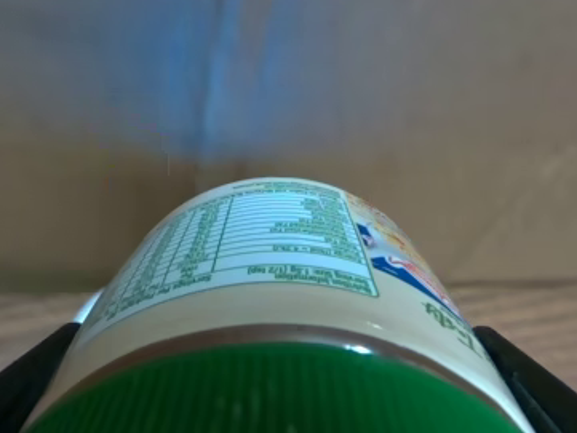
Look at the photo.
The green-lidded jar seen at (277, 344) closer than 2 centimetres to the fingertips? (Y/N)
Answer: N.
